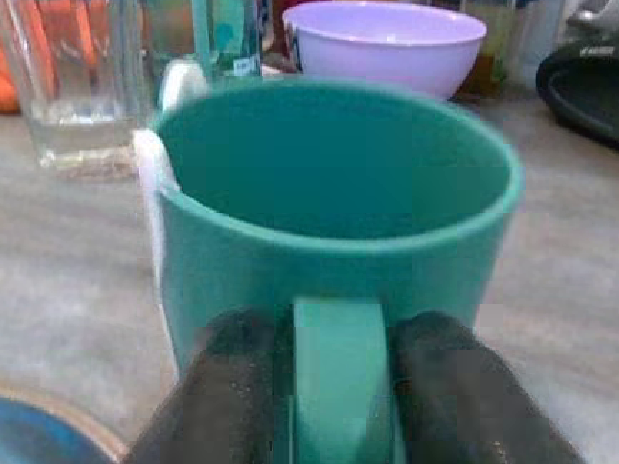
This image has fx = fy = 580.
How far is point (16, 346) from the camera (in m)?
0.208
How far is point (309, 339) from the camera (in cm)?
8.9
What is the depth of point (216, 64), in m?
0.351
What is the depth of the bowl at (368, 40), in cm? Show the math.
True span ~ 12.3 cm
Edge pixels: (287, 26), (476, 59)
Span in pixels = sqrt((476 - 287)**2 + (59 - 26)**2) = 192 px
Distance = focal length * true span / span in pixels = 580 * 12.3 / 192 = 37.2 cm
